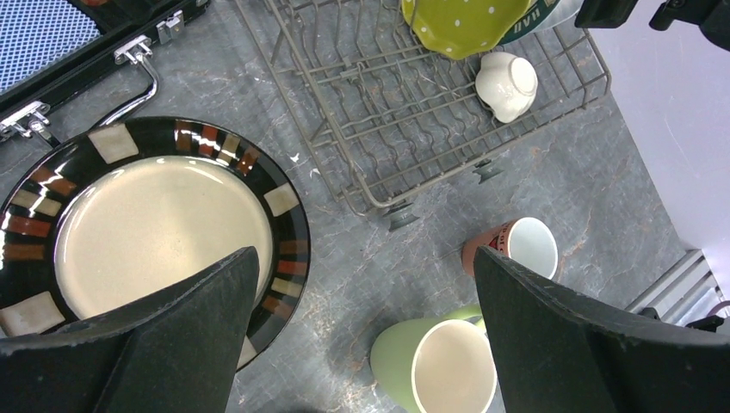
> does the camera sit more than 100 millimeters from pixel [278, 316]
yes
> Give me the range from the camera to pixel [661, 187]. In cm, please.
It's 66.8 centimeters away.
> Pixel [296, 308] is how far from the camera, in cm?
The camera is 32.3 centimeters from pixel [296, 308].
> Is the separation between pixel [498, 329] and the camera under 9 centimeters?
no
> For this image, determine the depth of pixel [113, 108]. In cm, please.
32.0 centimeters or so.
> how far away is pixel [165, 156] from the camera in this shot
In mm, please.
Roughly 317 millimeters.
